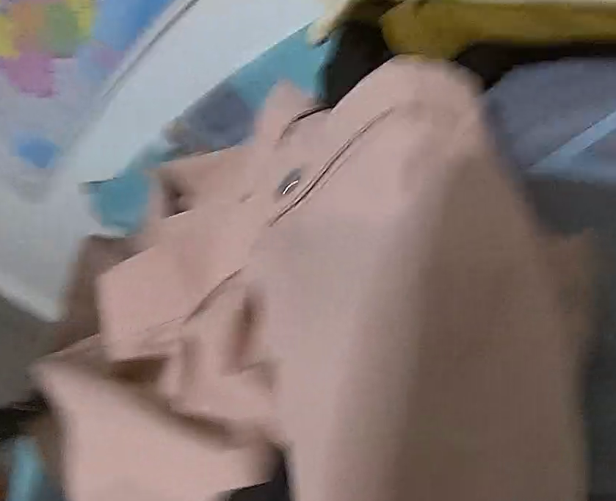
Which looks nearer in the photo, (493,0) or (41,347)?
(493,0)

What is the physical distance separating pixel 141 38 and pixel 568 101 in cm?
46.4

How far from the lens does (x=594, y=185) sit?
0.440ft

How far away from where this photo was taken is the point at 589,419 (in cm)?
9.3

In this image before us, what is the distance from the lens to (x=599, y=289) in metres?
0.113

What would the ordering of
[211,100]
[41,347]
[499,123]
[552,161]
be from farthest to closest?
[41,347], [211,100], [499,123], [552,161]

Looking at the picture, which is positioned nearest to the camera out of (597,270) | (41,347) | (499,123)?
(597,270)

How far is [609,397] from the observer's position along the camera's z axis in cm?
9.3

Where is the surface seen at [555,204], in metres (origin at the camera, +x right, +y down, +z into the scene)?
(0.085, -0.019, 0.141)

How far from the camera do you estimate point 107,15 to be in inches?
17.24

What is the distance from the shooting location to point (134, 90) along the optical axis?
53.8 centimetres

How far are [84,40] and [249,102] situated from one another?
247mm

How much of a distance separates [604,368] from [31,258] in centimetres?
140.8

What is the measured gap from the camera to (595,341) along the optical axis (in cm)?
10.4

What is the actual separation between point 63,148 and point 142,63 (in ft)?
0.930

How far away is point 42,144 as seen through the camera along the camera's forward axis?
2.235 ft

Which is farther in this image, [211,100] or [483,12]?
[211,100]

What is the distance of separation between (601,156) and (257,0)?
0.366m

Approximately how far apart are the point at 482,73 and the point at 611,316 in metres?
0.154

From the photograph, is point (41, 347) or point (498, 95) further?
point (41, 347)

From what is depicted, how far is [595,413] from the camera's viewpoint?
93 millimetres

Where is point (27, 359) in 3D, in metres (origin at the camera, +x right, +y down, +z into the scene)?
(-1.030, 0.320, 1.366)

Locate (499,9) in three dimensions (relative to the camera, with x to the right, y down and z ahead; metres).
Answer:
(0.077, -0.112, 0.169)
